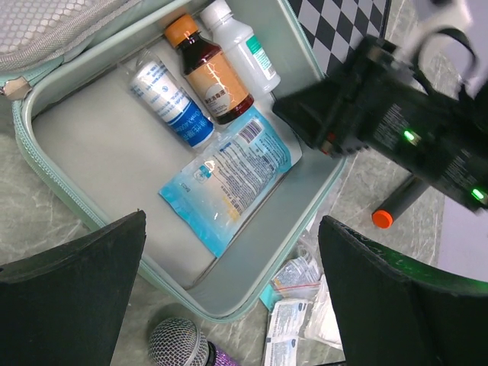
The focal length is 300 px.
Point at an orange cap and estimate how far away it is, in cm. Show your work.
Position in the image: (181, 28)
Edges: (168, 39), (193, 20)
Span in the image = √((193 − 168)² + (39 − 20)²) = 31 px
Physical span ≈ 2.8 cm
Depth = focal length × physical span ÷ span in the image = 300 × 2.8 ÷ 31 = 27.1 cm
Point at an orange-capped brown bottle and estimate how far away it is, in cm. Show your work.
Position in the image: (210, 75)
Edges: (188, 80), (224, 57)
Span in the image = √((224 − 188)² + (80 − 57)²) = 43 px
Physical span ≈ 4.0 cm
Depth = focal length × physical span ÷ span in the image = 300 × 4.0 ÷ 43 = 27.9 cm
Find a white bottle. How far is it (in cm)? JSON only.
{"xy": [234, 36], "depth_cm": 29.2}
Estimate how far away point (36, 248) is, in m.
0.232
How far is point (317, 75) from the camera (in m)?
0.310
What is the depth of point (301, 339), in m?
0.415
